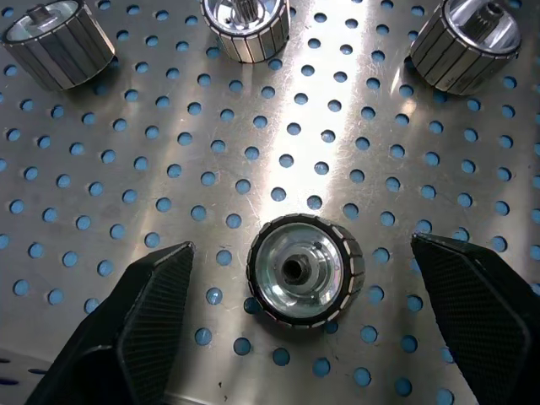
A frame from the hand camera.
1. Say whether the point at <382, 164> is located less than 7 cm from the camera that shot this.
Nope.
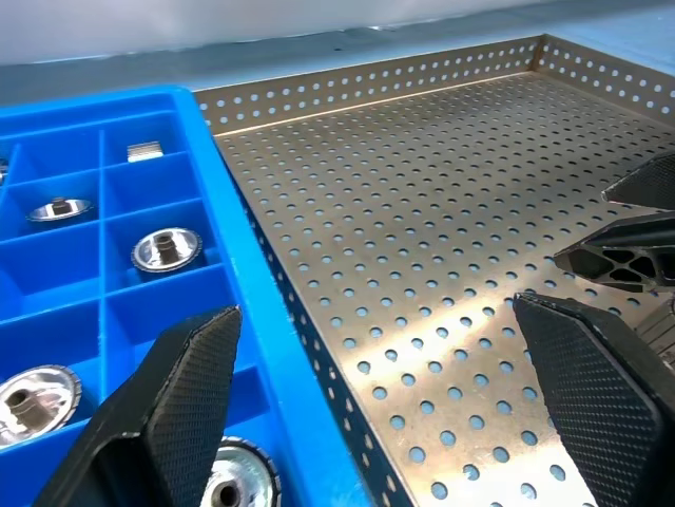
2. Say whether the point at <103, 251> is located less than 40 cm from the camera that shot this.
Yep.
